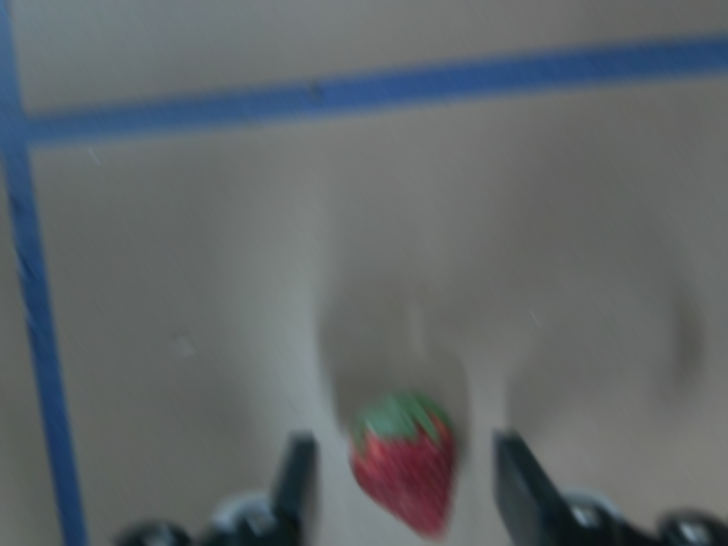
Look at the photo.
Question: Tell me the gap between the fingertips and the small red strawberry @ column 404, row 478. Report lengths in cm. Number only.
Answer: 1.7

